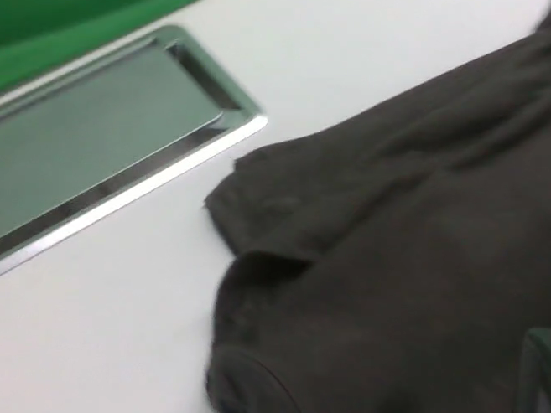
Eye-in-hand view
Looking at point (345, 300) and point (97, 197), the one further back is point (97, 197).
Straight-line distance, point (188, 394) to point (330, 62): 9.2 inches.
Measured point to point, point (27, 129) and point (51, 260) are 4.0 inches apart.
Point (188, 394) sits 14.1 inches from the camera.
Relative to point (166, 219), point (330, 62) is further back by 2.5 inches.
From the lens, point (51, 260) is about 16.2 inches away.
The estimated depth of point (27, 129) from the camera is 18.5 inches.
